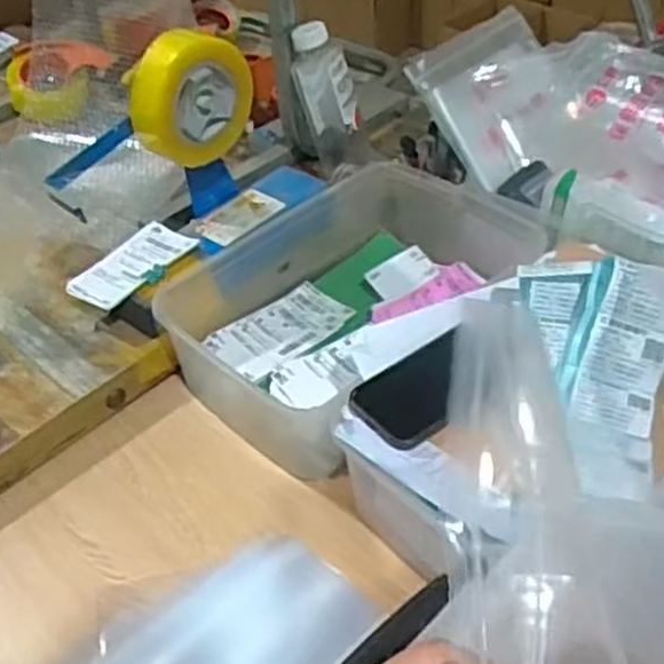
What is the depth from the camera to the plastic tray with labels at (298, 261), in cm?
90.2
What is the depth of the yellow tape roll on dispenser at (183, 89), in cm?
85.9
